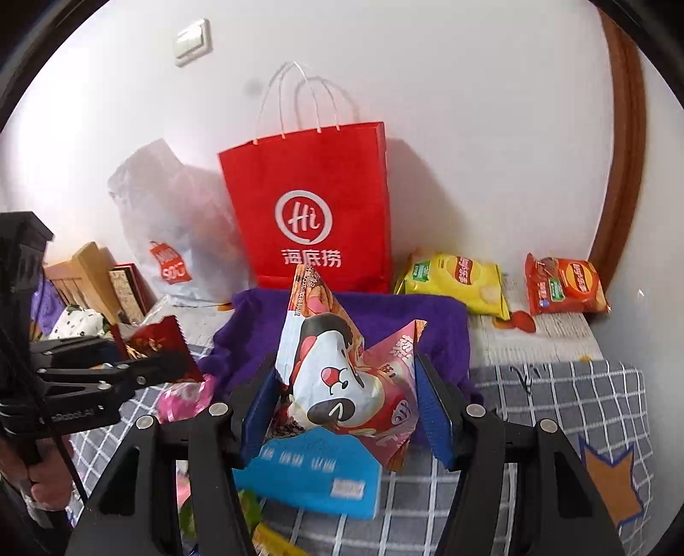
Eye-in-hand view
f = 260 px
### Hey, which is nearer the camera, the pink packet @ [342, 376] or the checked bed @ [556, 409]?
The pink packet.

### At what distance from the camera does the spot at pixel [287, 258] appear? Roughly is fine.
407 millimetres.

### What distance is the spot at pixel [164, 253] from the camera at? Roughly is fine.
387 millimetres.

